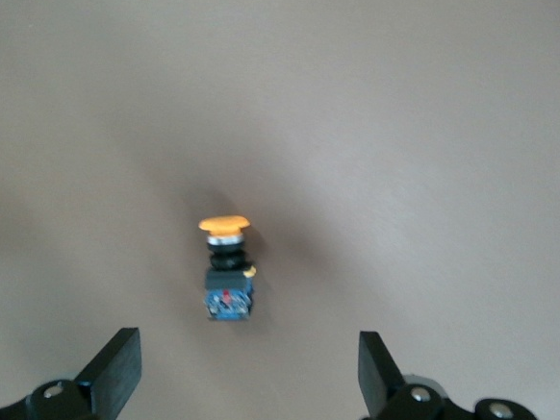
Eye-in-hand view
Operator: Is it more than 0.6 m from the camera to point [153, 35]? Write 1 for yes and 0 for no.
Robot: 0
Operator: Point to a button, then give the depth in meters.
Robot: [227, 271], 0.291 m
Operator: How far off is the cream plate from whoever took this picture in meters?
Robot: No cream plate in view
